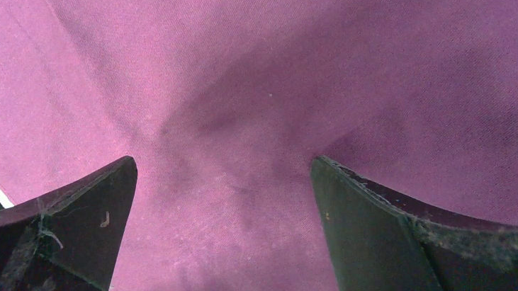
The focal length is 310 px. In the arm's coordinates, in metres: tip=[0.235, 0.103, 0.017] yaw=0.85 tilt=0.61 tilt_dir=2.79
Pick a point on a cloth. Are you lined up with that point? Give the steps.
Cloth: at (222, 64)
Spot straight below the gripper: (229, 151)
Error right in the picture ≈ -0.003 m
Error up in the picture ≈ 0.045 m
Picture right, in the arm's axes = (cos(yaw), sin(yaw)) = (cos(0.85), sin(0.85)) = (0.660, 0.751)
Picture up, in the arm's axes = (-sin(yaw), cos(yaw)) = (-0.751, 0.660)
Move = error right × picture right + error up × picture up = -0.003 × (0.660, 0.751) + 0.045 × (-0.751, 0.660) = (-0.036, 0.027) m
New position = tip + move = (0.235, 0.103) + (-0.036, 0.027) = (0.199, 0.130) m
Distance to move = √((-0.036)² + 0.027²) = 0.045 m
Lined up (within 0.02 m)? 0.045 ≥ 0.02, so no
